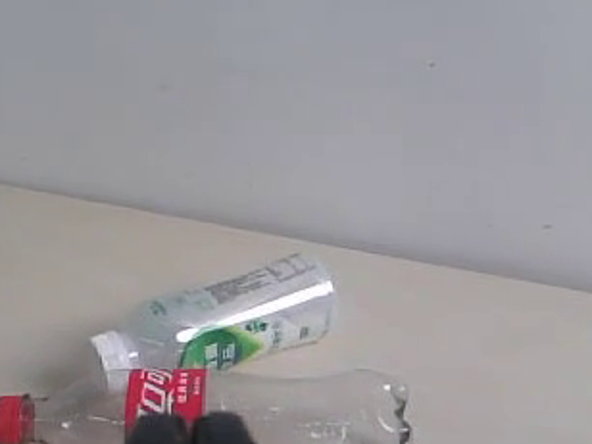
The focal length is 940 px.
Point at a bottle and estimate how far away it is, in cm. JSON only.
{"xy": [277, 306], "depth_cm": 64.1}
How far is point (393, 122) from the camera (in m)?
0.754
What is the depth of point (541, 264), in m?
0.750
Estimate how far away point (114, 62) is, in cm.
85.1
